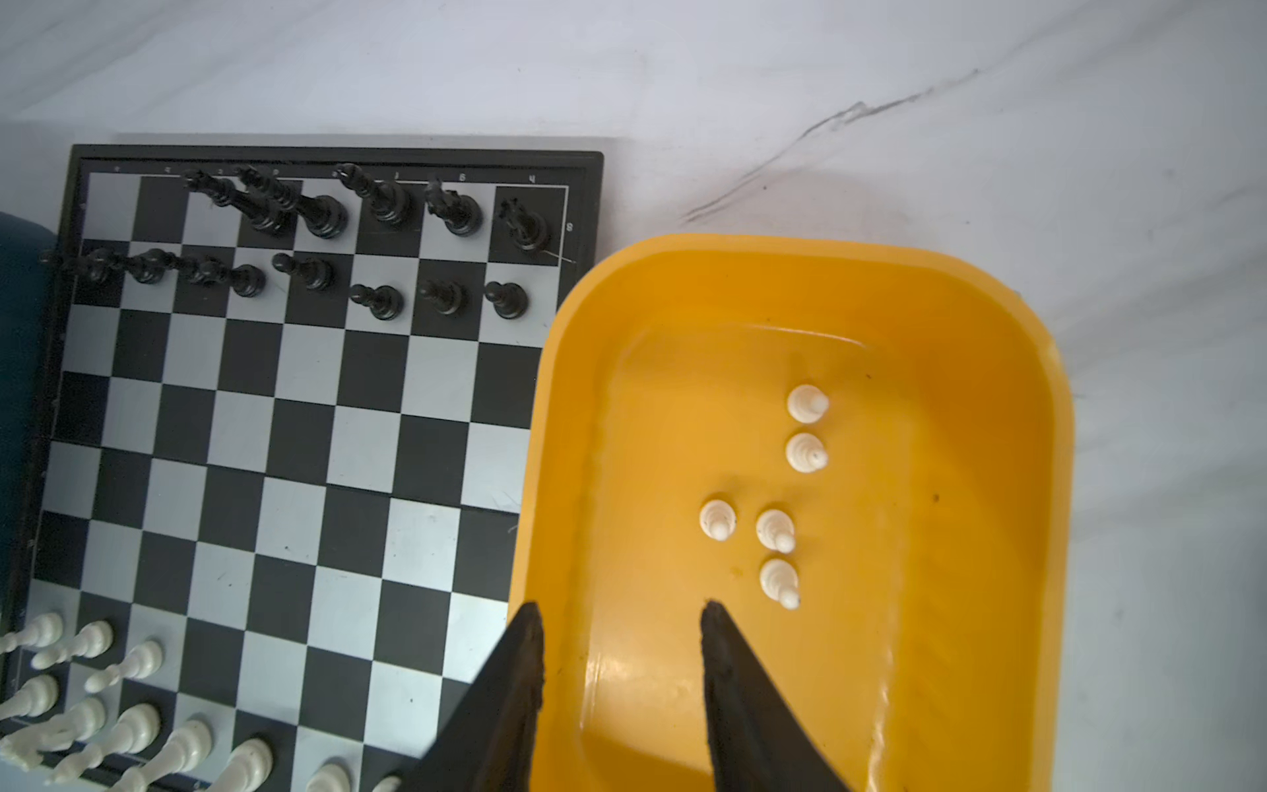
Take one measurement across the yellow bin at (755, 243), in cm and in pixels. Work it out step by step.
True size ≈ 16.3 cm
Edges: (521, 509), (1069, 529)
Apparent size = √((1069 - 521)² + (529 - 509)²) = 548 px
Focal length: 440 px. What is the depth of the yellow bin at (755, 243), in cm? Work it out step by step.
Distance from the camera = focal length · true size / apparent size = 440 · 16.3 / 548 = 13.1 cm
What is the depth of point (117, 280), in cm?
24.7
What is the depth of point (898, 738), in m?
0.180
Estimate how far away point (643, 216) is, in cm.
22.0
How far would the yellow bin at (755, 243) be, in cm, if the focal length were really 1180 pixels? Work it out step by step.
Distance from the camera = focal length · true size / apparent size = 1180 · 16.3 / 548 = 35.1 cm
